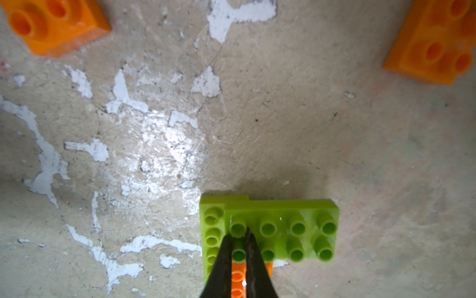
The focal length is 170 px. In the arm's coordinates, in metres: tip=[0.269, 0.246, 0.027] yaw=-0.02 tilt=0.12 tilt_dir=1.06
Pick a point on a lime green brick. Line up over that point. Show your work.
Lime green brick: at (283, 226)
Spot straight below the gripper: (238, 244)
Error right in the image ≈ 0.025 m
Error up in the image ≈ 0.010 m
Image right, in the arm's axes = (cos(yaw), sin(yaw)) = (cos(-0.02), sin(-0.02)) = (1.000, -0.020)
Image up, in the arm's axes = (-sin(yaw), cos(yaw)) = (0.020, 1.000)
Move = error right · image right + error up · image up = 0.025 · (1.000, -0.020) + 0.010 · (0.020, 1.000) = (0.025, 0.009) m
New position = tip + move = (0.269, 0.246) + (0.025, 0.009) = (0.294, 0.255) m
Distance to move = √(0.025² + 0.009²) = 0.027 m
Lined up before moving (within 0.02 m)? 0.027 ≥ 0.02, so no
